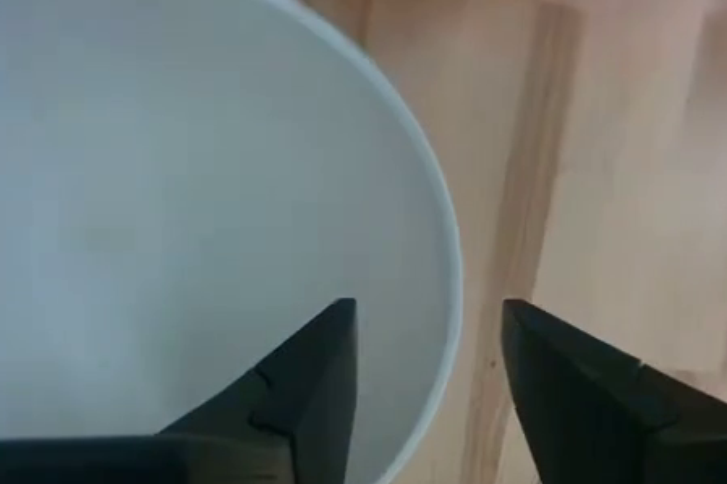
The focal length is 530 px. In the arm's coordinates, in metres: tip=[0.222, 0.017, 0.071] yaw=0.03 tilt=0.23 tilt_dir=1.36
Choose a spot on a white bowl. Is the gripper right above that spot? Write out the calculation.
White bowl: pixel (159, 175)
Spot straight below the gripper: (433, 298)
Offset right in the image ≈ -0.076 m
Offset up in the image ≈ 0.027 m
Image right, in the arm's axes = (cos(yaw), sin(yaw)) = (cos(0.03), sin(0.03)) = (1.000, 0.030)
Image up, in the arm's axes = (-sin(yaw), cos(yaw)) = (-0.030, 1.000)
Move = offset right × image right + offset up × image up = -0.076 × (1.000, 0.030) + 0.027 × (-0.030, 1.000) = (-0.077, 0.025) m
Goal = tip + move = (0.222, 0.017) + (-0.077, 0.025) = (0.145, 0.042) m
Length of the move = √((-0.077)² + 0.025²) = 0.081 m
Lined up (within 0.02 m)? 0.081 ≥ 0.02, so no
